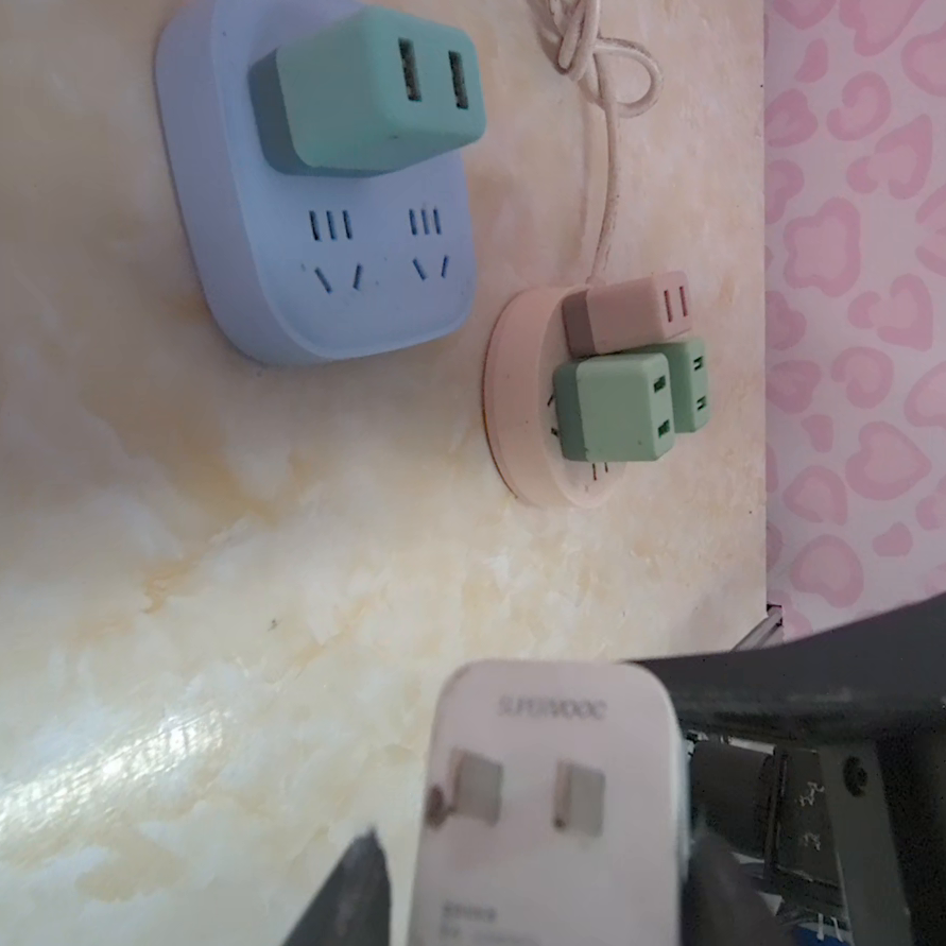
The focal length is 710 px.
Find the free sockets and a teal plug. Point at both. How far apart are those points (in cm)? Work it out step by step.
Free sockets: pixel (331, 227), depth ≈ 20.7 cm
Teal plug: pixel (370, 95), depth ≈ 16.3 cm
Difference across the image ≈ 2.6 cm
Depth difference = 20.7 - 16.3 = 4.4 cm
Distance = sqrt(difference across the image^2 + depth difference^2) = sqrt(2.6^2 + 4.4^2) = 5.1 cm
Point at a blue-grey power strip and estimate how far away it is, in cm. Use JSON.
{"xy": [378, 296], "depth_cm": 22.2}
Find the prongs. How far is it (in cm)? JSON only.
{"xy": [581, 796], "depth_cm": 8.2}
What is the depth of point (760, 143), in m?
0.660
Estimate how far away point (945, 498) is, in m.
0.675
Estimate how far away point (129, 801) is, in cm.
18.9
